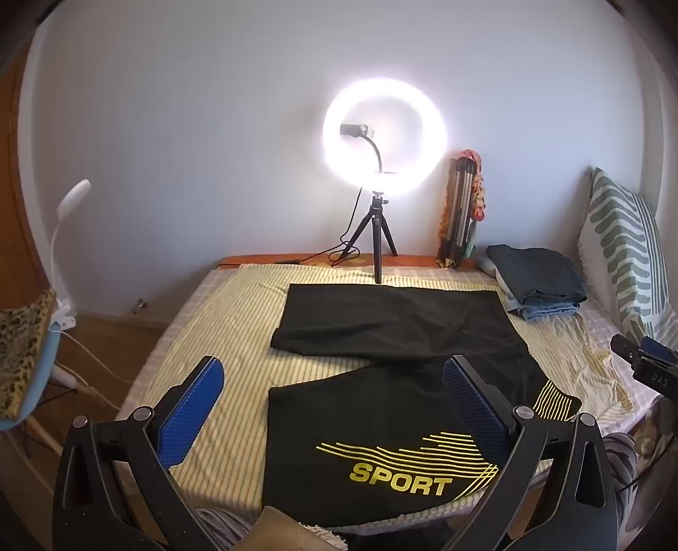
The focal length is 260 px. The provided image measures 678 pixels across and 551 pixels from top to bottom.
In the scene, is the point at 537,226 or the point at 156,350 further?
the point at 537,226

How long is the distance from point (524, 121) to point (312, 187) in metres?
0.59

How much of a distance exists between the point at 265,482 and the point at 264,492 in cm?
1.3

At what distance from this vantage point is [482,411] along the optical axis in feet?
0.23

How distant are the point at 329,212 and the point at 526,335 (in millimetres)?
518

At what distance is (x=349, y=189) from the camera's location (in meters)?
0.58

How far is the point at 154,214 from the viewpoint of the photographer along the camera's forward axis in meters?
0.64

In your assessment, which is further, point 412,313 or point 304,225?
point 304,225

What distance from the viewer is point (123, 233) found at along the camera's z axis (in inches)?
26.44

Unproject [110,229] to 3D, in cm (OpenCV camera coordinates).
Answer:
(-78.7, -17.5, 66.4)

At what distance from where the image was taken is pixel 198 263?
0.72 m

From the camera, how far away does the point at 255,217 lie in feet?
2.08

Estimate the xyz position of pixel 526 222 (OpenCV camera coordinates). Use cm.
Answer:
(56.1, -16.2, 56.9)

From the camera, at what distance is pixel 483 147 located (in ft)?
1.59

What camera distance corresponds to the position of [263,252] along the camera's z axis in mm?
688

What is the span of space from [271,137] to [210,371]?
0.57m

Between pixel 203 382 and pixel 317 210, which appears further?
pixel 317 210

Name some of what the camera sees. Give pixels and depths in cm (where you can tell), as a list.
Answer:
- chair (21, 360)
- striped bedcover (220, 322): 45.6 cm
- tripod (377, 230): 51.6 cm
